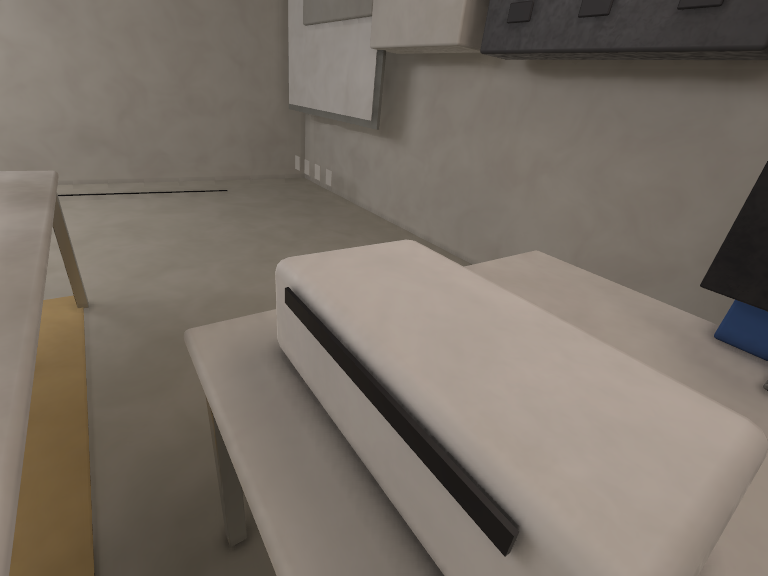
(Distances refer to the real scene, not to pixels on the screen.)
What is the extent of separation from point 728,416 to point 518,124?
2720mm

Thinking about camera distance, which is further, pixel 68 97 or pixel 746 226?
pixel 68 97

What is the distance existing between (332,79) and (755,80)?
135.75 inches

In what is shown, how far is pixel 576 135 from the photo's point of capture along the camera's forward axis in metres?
2.42

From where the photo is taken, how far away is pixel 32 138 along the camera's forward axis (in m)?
3.88

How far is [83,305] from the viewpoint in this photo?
2128mm

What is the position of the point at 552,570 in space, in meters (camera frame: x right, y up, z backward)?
(0.133, -0.223, -0.298)

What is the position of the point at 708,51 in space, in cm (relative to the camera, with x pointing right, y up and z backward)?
(135.0, 98.4, -156.8)

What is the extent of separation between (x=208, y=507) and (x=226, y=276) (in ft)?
5.66

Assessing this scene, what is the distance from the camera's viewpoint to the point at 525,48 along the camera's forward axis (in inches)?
85.78

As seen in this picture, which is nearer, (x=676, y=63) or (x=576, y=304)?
(x=576, y=304)

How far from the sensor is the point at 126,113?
422.7 cm

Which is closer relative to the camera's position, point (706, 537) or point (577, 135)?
point (706, 537)

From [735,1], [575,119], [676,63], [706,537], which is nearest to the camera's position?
[706,537]

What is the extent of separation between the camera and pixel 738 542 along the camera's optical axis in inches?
20.61

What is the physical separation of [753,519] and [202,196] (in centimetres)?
481.0

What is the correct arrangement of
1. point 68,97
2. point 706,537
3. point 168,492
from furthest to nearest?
1. point 68,97
2. point 168,492
3. point 706,537

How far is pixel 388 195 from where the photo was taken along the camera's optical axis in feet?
13.62

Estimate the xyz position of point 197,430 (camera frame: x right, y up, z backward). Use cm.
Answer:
(-73.6, -56.3, -148.8)

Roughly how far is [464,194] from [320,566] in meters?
3.14

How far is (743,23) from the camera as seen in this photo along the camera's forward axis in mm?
1460

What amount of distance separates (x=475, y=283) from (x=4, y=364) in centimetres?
86.2

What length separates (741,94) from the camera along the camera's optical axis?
1.78 m
